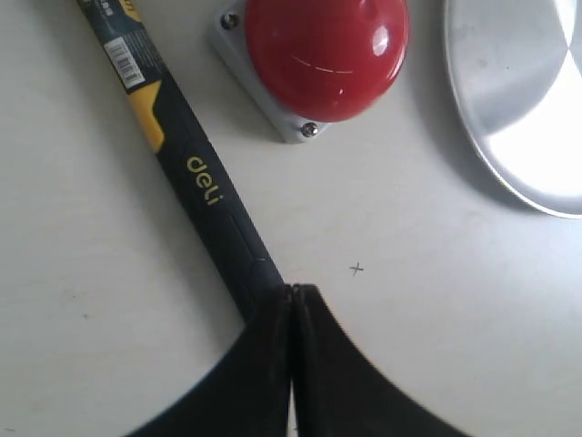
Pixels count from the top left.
Query: For the surface at [362, 212] and the surface at [36, 289], whose distance to the camera is larger?
Result: The surface at [362, 212].
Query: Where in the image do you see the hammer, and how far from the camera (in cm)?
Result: This image doesn't seem to have a hammer in it.
Query: Determine whether the red button is positioned at a distance of less than 45 cm from the camera.
Result: Yes.
Query: Find the distance between the surface at [117, 33] and the camera.
Result: 22 cm.
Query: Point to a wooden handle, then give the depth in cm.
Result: This photo doesn't show any wooden handle.
